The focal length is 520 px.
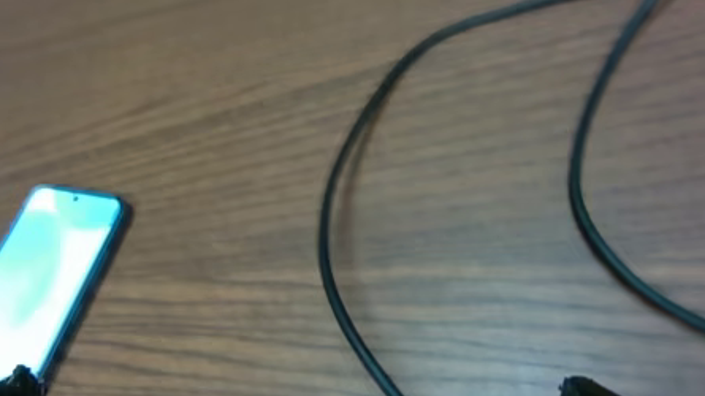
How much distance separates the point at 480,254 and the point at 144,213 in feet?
0.57

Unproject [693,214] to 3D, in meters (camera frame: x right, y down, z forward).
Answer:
(0.125, 0.006, 0.199)

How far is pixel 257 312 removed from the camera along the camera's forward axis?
0.22 meters

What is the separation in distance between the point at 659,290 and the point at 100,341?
237 millimetres

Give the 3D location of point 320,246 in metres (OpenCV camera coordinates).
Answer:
(-0.014, 0.021, 0.224)

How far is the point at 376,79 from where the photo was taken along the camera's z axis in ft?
0.90

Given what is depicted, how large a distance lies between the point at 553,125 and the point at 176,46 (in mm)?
240

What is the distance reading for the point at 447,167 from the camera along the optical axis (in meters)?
0.24

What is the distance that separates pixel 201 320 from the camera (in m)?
0.23

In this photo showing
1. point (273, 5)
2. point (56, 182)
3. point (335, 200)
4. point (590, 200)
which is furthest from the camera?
point (273, 5)

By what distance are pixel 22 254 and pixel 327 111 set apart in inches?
7.25

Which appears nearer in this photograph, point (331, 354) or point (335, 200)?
point (331, 354)

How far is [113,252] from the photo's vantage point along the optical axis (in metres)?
0.26

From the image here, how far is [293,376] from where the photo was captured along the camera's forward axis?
20.4cm

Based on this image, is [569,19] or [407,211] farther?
[569,19]

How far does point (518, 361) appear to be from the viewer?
18.7 cm

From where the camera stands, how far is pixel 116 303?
0.24 metres

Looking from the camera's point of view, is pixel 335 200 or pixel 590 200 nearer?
pixel 590 200

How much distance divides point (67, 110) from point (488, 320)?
300mm

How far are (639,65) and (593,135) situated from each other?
0.138ft

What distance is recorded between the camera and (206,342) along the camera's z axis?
22.1 centimetres

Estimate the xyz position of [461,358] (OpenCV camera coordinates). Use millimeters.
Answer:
(40, 60, 192)

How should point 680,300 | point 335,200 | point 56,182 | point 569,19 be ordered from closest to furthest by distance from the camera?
1. point 680,300
2. point 335,200
3. point 569,19
4. point 56,182
